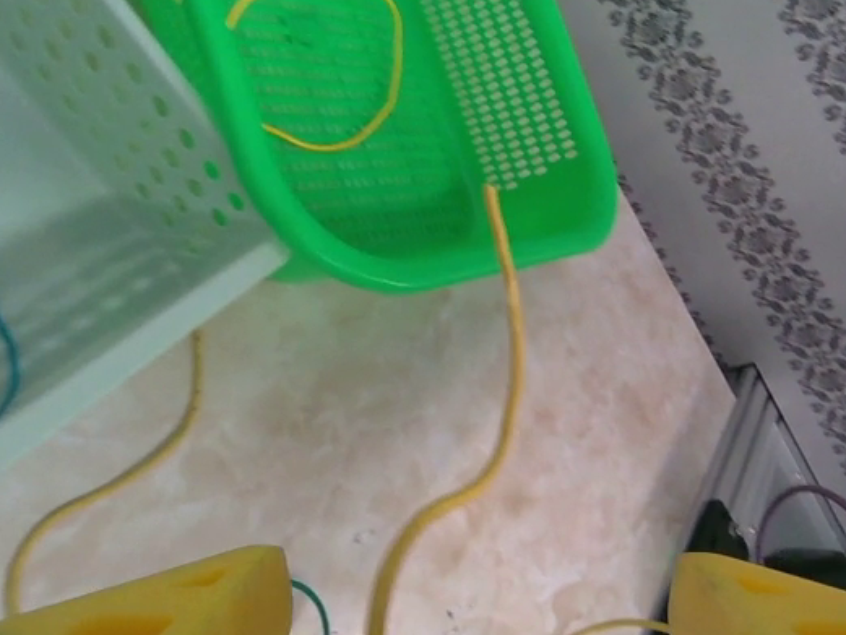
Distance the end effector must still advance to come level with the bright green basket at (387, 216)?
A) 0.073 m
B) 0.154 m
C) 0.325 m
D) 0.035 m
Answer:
C)
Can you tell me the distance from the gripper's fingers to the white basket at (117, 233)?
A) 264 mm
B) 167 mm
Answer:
A)
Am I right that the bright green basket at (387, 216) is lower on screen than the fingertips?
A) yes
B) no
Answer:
B)
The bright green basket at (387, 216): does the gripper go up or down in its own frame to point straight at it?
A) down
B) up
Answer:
A)
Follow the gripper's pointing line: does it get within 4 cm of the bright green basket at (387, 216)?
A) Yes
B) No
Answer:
B)
